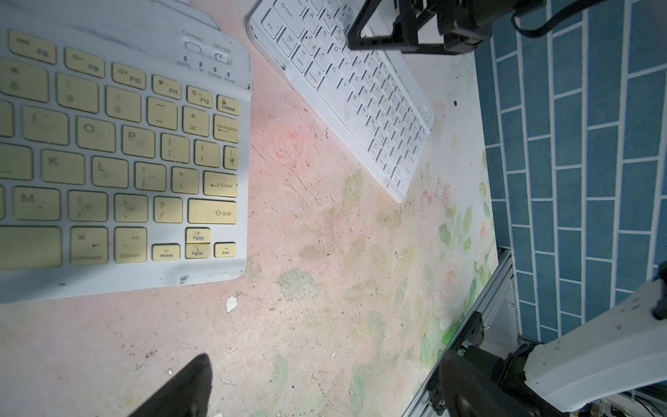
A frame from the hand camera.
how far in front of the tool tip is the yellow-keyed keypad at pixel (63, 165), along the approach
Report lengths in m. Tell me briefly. I'd say 0.048m.
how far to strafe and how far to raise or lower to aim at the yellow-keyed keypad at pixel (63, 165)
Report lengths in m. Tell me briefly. Translate 0.125m to the left and 0.061m up.
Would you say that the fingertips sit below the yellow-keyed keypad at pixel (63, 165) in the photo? Yes.
